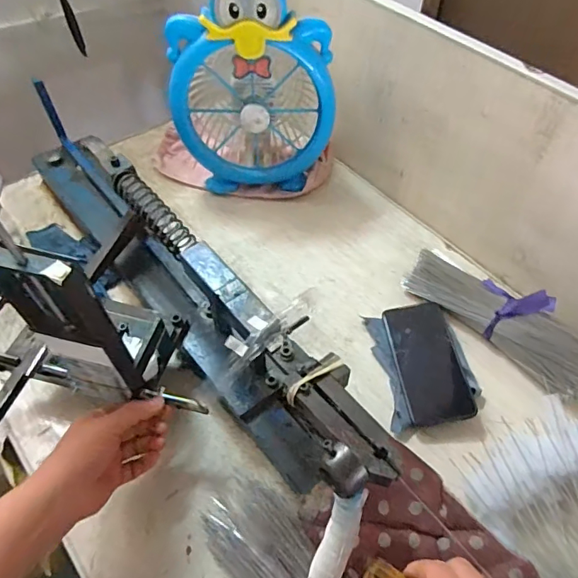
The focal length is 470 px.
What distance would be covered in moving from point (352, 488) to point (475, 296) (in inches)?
13.39

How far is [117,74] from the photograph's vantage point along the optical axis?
1.159 metres

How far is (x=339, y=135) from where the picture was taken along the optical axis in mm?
774

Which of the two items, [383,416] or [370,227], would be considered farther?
[370,227]

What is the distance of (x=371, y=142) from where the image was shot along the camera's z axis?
732mm

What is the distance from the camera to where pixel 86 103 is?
115.7 centimetres

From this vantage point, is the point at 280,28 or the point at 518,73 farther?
the point at 280,28

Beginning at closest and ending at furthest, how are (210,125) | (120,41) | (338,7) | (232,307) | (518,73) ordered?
1. (232,307)
2. (518,73)
3. (338,7)
4. (210,125)
5. (120,41)

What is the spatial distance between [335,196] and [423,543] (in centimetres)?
52.9

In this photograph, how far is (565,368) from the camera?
0.519 m

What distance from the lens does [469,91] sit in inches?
21.82

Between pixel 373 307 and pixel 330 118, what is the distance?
29.1cm

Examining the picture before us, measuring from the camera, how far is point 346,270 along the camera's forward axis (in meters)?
0.671

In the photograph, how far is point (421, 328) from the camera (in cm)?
58.5

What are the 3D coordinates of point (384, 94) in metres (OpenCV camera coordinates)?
(0.140, -0.276, 0.661)

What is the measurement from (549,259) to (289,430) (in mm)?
390

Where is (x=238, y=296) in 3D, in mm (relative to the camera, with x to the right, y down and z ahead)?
(-45, 8, 442)

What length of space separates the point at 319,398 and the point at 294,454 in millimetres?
130

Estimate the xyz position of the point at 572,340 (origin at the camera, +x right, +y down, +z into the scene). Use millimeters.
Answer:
(336, 62, 521)

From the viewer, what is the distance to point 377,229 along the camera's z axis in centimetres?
72.3

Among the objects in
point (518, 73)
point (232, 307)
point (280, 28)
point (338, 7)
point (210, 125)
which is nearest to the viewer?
point (232, 307)

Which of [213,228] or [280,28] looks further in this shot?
[213,228]

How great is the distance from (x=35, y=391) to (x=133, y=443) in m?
0.180
